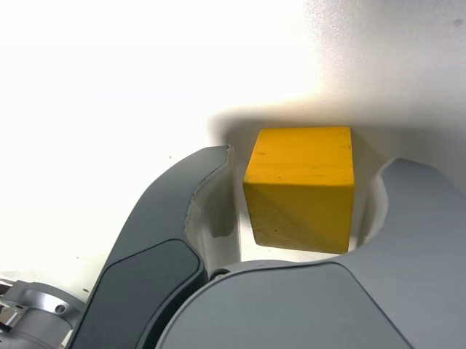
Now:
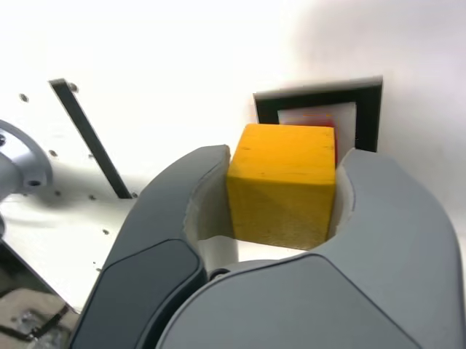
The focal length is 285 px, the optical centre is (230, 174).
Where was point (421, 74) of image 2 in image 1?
out of view
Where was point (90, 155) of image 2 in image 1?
hidden
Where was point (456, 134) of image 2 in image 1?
out of view
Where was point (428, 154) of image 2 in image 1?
out of view
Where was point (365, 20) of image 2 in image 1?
out of view
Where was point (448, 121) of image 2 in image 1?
out of view
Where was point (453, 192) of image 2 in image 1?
out of view
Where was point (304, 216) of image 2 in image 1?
moved
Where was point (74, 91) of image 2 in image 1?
hidden
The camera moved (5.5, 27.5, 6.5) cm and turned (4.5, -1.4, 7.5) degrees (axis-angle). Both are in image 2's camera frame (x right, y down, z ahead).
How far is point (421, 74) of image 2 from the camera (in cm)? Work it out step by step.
In image 1: out of view, so can't triangulate
Depth ≈ 20.1 cm
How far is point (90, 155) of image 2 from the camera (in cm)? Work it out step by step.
In image 1: hidden, so can't triangulate
Depth ≈ 31.7 cm
